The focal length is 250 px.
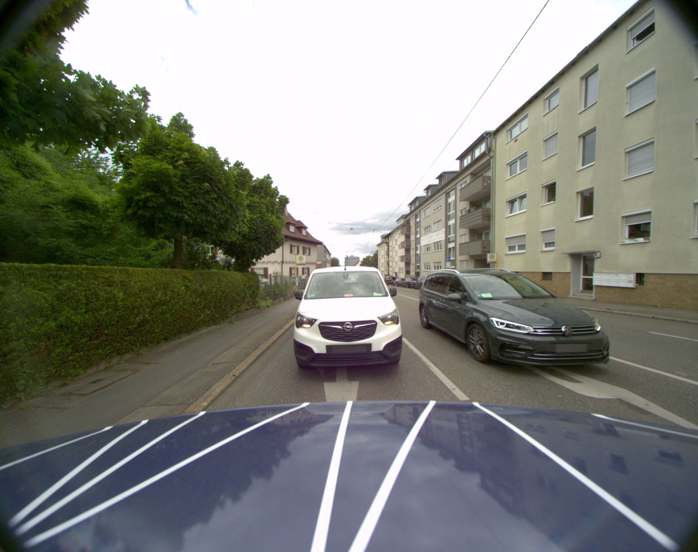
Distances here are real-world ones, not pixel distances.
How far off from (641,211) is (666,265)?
253 centimetres

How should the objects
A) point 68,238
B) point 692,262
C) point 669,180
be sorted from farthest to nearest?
point 669,180 > point 692,262 > point 68,238

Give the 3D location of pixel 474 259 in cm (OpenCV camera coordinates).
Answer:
(1226, -193, 2432)

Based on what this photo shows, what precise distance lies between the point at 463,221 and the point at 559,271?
11.2m

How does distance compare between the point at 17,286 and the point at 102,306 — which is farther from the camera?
the point at 102,306

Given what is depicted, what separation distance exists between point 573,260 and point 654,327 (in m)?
7.51

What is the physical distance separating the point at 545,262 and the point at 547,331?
15.6 m

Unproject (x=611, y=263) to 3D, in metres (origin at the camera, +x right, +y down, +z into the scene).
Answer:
(12.61, -0.74, 11.83)

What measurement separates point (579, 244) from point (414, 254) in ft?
103

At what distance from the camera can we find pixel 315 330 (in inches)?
138

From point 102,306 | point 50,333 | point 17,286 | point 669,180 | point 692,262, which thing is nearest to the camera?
point 17,286

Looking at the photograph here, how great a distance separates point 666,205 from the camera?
981 cm

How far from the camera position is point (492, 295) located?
561cm

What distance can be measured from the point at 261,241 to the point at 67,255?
537 cm

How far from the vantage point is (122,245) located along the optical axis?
9.34 metres

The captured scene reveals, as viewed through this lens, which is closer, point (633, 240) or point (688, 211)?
point (688, 211)

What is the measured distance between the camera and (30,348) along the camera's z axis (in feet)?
9.49

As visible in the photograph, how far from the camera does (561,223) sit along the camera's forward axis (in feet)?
47.5

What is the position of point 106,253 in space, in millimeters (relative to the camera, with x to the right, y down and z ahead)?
(-8001, -814, 8037)

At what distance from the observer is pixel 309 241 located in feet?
113

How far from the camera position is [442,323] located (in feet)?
18.2

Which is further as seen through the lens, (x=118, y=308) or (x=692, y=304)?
(x=692, y=304)

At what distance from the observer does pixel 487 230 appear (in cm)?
2302
